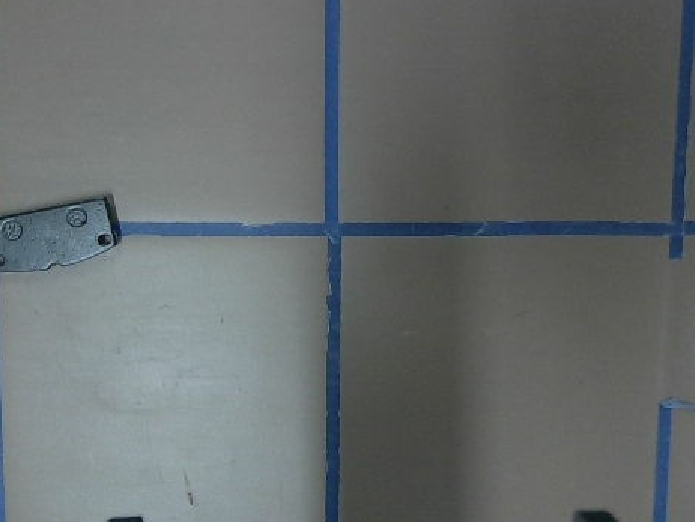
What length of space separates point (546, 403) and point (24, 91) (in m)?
0.42

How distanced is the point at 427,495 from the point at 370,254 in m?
0.18

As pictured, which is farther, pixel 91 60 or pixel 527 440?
pixel 527 440

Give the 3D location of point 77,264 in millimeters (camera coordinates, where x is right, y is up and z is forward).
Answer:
(-188, -2, 474)

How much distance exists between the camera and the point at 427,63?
484 millimetres

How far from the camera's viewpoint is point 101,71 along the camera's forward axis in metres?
0.47

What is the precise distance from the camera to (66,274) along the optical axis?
0.47 meters

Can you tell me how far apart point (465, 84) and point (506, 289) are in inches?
5.70

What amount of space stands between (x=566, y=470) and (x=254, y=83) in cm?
35.4

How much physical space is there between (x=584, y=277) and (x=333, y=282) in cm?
17.7

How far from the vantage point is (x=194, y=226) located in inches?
18.86

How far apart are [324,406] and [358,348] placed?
1.93 inches

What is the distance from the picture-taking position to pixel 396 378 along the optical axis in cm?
49.9

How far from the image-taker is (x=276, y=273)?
486 millimetres

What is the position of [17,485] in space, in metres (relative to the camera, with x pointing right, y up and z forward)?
(-0.237, -0.161, 0.482)

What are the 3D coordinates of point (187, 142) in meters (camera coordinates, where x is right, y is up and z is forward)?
(-0.110, 0.082, 0.474)

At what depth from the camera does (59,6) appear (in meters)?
0.46

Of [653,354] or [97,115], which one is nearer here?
[97,115]

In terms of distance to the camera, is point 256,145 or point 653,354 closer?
point 256,145

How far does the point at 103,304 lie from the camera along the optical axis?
478 millimetres

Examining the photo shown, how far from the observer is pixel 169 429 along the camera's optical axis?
19.23 inches
